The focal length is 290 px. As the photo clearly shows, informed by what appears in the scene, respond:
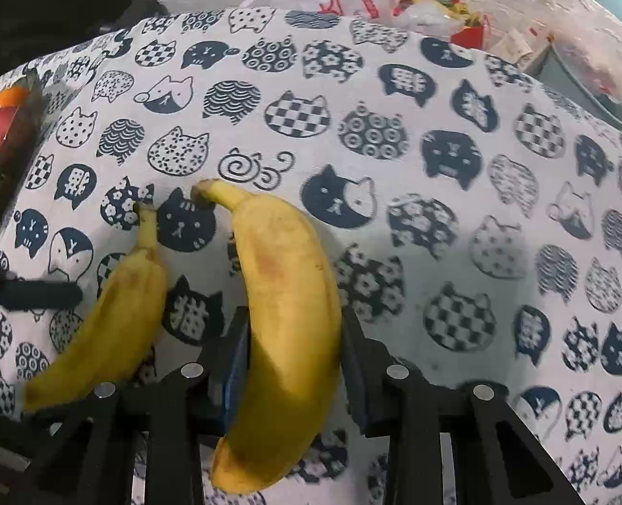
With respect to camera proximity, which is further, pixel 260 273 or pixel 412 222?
pixel 412 222

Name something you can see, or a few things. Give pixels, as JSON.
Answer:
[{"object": "fruit tray", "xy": [6, 159]}]

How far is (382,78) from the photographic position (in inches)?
6.32

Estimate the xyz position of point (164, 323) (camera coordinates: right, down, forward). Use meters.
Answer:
(-0.077, 0.038, 0.139)

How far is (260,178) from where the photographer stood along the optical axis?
0.521 ft

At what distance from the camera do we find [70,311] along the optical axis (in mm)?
136

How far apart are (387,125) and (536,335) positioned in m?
0.153

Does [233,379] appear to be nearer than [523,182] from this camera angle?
Yes

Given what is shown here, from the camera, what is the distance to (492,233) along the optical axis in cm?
14.4

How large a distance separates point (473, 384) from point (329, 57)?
0.698 ft

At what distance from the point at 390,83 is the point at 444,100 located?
0.037 meters

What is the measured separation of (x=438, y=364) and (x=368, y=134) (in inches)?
5.16

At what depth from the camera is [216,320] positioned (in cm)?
13.9

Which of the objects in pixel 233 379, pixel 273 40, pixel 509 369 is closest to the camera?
pixel 233 379

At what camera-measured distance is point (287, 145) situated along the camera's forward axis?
0.162 metres

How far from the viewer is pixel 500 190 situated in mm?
148

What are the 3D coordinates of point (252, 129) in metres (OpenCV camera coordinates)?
(-0.035, -0.075, 0.165)

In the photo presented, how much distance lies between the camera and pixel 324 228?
0.498ft
